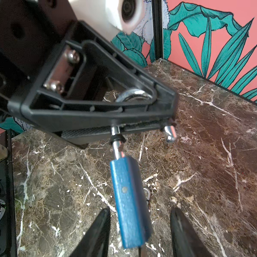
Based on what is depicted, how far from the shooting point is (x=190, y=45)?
1.868 feet

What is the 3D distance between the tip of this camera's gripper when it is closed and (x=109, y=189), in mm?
284

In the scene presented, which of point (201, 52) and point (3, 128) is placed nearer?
point (201, 52)

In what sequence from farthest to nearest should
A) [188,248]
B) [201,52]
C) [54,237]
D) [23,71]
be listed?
[201,52] > [54,237] > [23,71] > [188,248]

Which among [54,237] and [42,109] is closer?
[42,109]

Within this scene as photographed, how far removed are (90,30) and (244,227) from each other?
37.1 cm

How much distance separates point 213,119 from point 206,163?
5.61 inches

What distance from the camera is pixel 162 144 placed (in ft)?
1.33

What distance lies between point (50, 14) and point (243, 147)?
438 mm

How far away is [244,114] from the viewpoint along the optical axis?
403 millimetres

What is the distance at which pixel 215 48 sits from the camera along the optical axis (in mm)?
487

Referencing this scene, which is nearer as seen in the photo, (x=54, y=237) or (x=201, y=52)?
(x=54, y=237)

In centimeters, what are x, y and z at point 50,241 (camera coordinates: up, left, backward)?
(-22.7, 16.6, -31.6)

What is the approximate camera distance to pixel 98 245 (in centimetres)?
6.6

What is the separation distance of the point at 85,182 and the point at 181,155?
0.26 meters

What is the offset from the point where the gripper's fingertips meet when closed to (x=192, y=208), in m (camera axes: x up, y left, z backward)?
(-0.104, -0.129, -0.198)

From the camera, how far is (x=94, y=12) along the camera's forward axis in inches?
4.84

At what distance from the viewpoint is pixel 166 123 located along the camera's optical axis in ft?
0.27

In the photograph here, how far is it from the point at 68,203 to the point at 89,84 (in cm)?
34.7

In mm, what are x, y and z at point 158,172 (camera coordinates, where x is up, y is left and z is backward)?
(-104, -78, -354)

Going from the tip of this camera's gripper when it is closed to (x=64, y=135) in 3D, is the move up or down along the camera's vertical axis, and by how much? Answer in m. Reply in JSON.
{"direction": "up", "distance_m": 0.048}

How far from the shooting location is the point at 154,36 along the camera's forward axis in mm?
691

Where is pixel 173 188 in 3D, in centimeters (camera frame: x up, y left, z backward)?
(-13.0, -10.6, -32.3)

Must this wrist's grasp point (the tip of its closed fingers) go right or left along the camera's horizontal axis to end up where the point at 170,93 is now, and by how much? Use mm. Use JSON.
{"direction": "right", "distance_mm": 18}

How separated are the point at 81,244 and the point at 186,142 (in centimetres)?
37.3

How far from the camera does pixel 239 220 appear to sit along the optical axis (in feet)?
0.85

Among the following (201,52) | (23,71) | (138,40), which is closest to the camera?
(23,71)
